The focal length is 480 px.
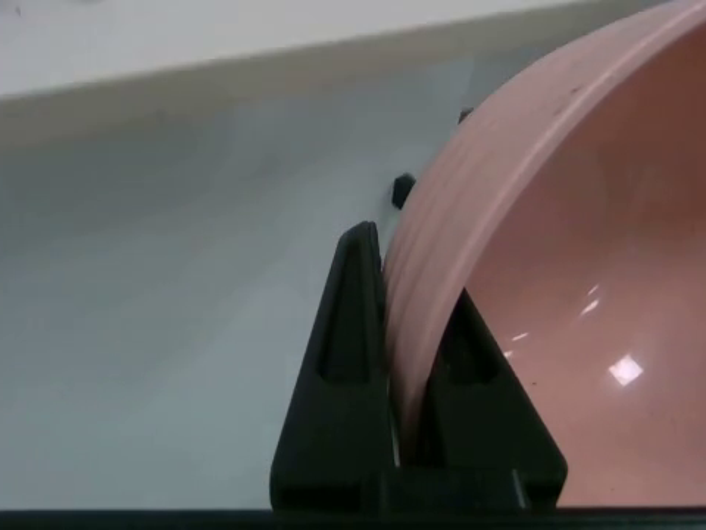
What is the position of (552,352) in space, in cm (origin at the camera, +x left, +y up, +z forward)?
(-6.7, -2.9, 15.9)

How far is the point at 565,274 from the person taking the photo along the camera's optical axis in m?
0.155

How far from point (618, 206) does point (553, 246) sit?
0.90 inches

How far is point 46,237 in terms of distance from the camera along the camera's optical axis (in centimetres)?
17.5

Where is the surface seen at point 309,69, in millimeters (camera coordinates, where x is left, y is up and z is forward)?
(17, 76, 187)

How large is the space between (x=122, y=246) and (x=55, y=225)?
2.7 cm

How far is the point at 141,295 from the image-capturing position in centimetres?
21.9

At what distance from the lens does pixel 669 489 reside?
0.150 metres

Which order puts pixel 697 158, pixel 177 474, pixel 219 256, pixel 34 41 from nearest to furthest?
pixel 697 158
pixel 34 41
pixel 219 256
pixel 177 474

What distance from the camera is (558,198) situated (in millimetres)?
141

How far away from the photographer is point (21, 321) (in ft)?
0.626

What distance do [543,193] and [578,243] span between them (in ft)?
0.077

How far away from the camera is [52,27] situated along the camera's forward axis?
18.7cm

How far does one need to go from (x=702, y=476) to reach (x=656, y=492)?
1.6 centimetres

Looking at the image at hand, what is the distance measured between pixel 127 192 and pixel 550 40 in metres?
0.220

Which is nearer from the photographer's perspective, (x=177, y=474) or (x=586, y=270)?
(x=586, y=270)

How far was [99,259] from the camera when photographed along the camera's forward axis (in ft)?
0.635

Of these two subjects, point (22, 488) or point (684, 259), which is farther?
point (22, 488)

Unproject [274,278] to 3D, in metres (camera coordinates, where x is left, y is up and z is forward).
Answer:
(0.044, -0.008, 0.267)

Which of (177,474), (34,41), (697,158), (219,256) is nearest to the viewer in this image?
(697,158)

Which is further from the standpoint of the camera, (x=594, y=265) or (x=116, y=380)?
(x=116, y=380)

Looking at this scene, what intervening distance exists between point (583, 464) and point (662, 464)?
2.7 centimetres

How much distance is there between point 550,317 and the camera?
0.158 metres
